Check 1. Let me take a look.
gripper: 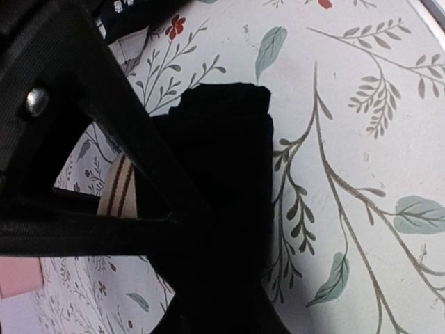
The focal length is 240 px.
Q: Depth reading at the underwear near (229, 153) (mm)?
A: 84
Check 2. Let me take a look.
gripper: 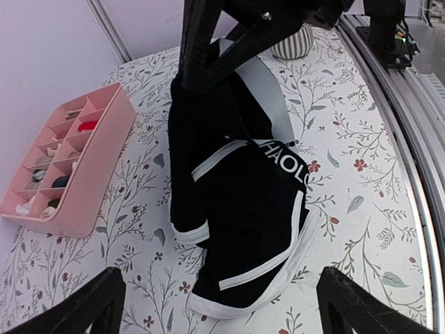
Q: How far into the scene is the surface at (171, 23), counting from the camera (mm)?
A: 663
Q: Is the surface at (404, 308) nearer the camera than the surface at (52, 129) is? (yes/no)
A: Yes.
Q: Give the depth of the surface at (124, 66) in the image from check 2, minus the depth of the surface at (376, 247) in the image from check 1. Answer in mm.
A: 634
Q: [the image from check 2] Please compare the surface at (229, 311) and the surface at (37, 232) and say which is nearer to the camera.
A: surface at (229, 311)
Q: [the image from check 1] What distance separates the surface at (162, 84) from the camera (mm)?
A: 139
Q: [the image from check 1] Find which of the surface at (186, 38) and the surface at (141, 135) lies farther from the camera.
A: surface at (186, 38)
